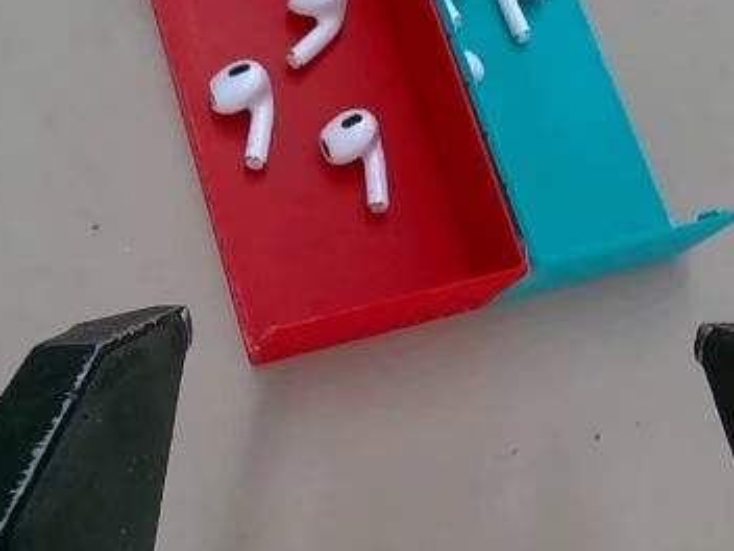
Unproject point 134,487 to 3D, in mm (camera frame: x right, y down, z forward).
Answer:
(-23, 21, 82)

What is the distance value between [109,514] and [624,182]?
8.88 inches

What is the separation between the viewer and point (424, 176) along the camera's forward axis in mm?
249

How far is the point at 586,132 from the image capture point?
27.0cm

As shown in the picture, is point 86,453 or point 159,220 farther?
point 159,220

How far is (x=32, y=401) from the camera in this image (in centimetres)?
6.9

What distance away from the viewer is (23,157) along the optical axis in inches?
8.88

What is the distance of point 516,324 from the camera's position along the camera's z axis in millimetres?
246

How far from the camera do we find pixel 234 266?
224 mm

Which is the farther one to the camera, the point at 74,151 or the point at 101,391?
the point at 74,151

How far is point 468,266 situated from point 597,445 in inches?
2.54

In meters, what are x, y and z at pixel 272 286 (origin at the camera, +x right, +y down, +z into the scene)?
(-0.026, 0.003, 0.227)

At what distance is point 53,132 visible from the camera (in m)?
0.230

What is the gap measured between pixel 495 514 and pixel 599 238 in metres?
0.091

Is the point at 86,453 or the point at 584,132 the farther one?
the point at 584,132

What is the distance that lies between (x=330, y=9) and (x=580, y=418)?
144mm

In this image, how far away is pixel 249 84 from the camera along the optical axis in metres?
0.234

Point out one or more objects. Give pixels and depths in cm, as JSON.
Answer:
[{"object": "trays", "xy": [343, 132], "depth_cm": 23.8}]
